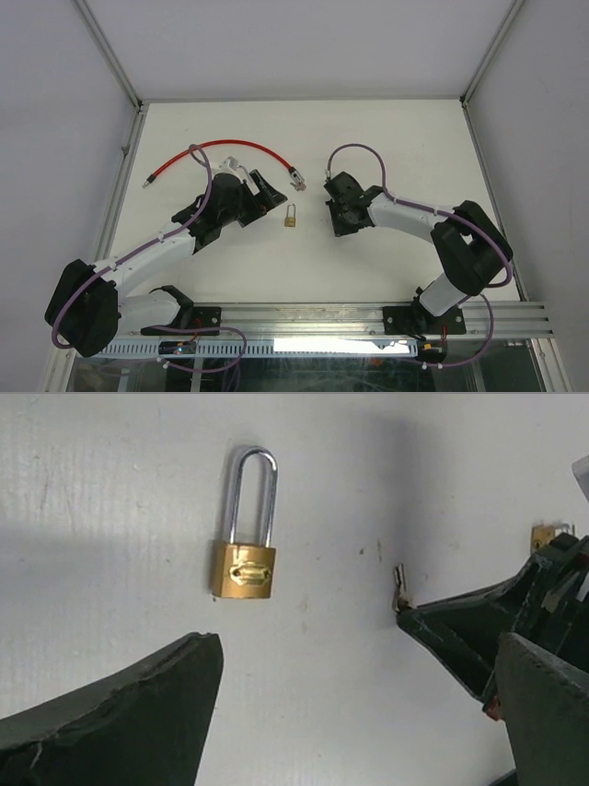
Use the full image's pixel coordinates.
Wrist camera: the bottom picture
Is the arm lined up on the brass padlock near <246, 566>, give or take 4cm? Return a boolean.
False
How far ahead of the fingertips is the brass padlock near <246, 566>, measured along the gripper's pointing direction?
7.8cm.
